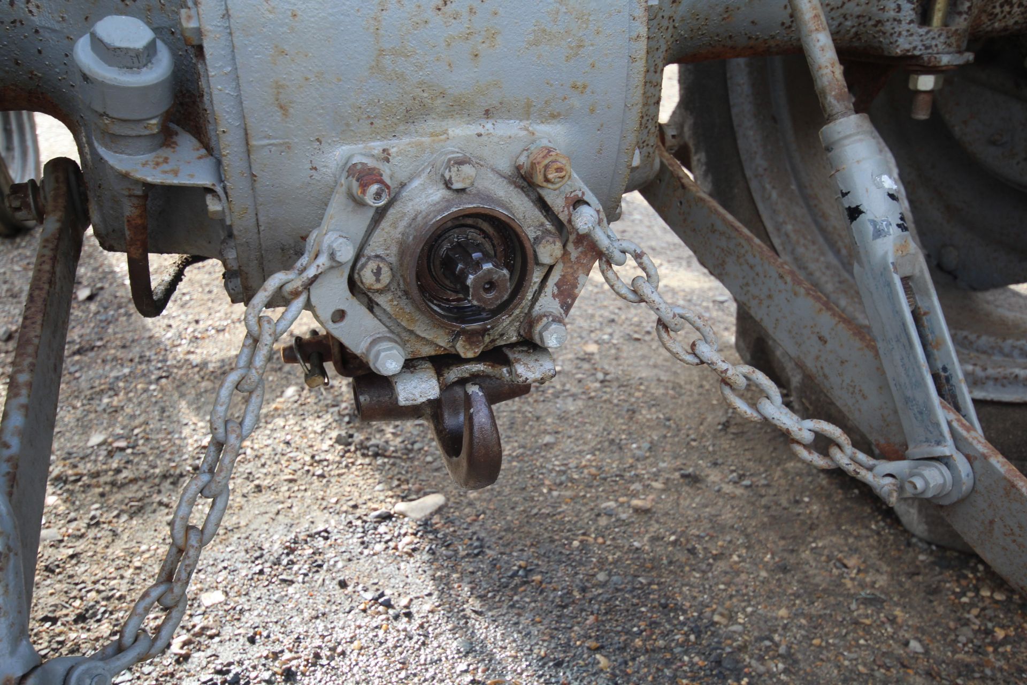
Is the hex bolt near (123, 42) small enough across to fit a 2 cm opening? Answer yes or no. No
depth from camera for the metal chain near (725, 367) 90.2 cm
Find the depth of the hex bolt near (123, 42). 79.9 cm
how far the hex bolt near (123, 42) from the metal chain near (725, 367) 42.2 cm
